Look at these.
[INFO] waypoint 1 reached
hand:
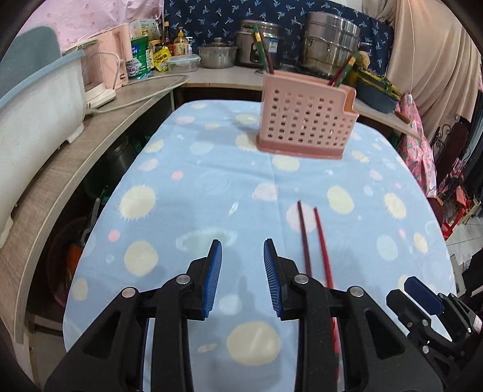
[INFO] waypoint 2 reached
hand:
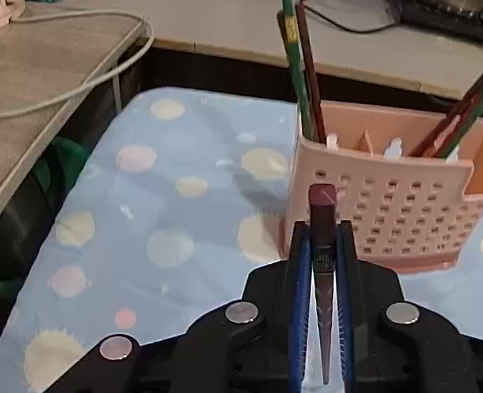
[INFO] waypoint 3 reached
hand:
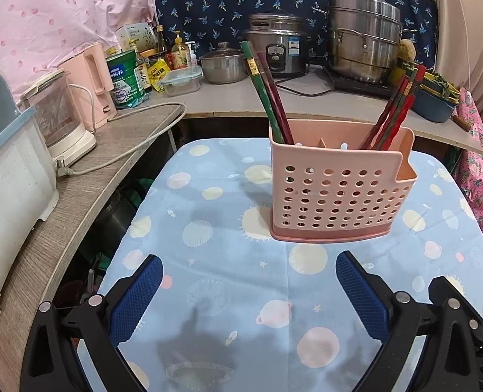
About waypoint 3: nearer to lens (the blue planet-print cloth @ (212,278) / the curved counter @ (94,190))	The blue planet-print cloth
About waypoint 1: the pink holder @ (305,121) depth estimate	0.292m
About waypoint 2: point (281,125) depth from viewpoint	0.537m
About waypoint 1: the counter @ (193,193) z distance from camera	0.266m
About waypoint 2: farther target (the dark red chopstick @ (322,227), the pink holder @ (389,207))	The pink holder
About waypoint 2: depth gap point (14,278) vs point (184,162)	0.088m
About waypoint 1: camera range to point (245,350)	0.138m
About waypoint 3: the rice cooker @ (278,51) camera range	0.617m
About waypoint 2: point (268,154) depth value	0.497m
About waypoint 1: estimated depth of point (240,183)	0.285m
